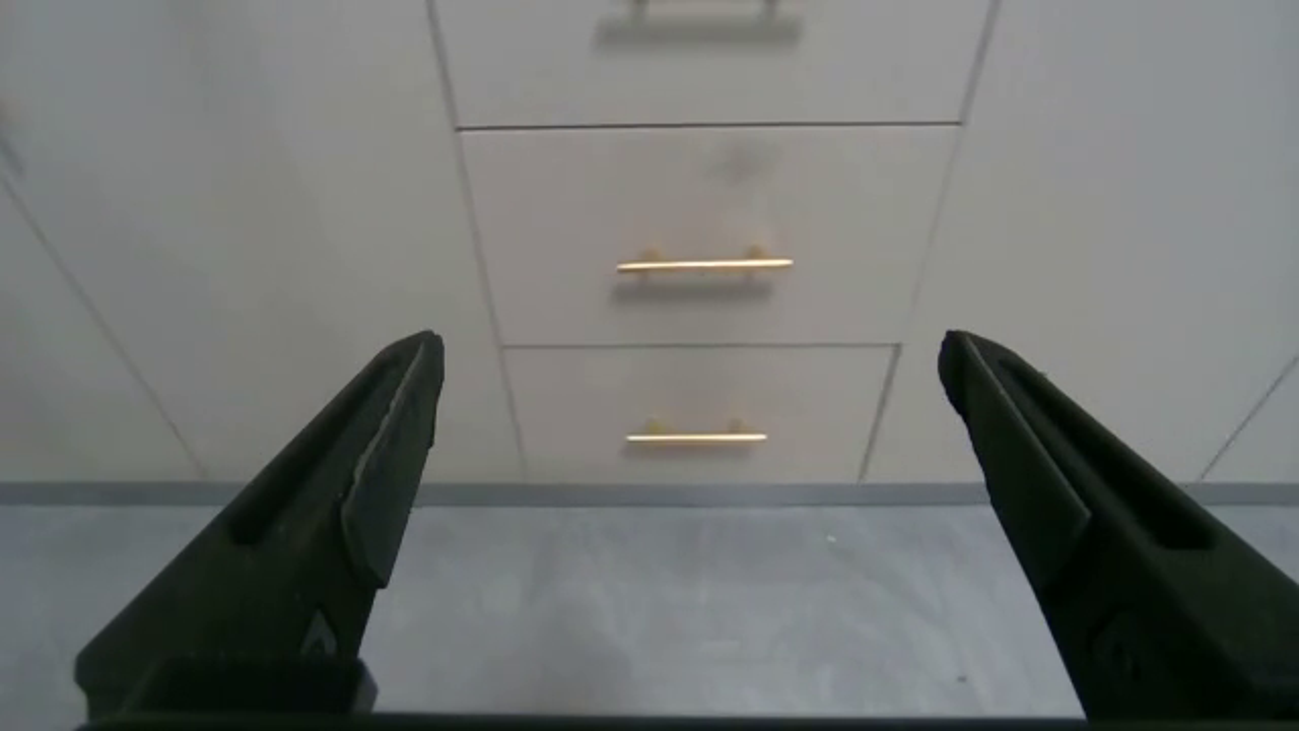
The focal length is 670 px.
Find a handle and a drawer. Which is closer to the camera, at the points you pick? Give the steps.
Handle: at (656, 435), depth ≈ 75.6 cm
Drawer: at (575, 61), depth ≈ 48.6 cm
Comparison: 48.6 < 75.6
Answer: drawer
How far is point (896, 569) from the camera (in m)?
0.76
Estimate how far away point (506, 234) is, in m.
0.58
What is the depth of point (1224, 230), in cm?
58.0
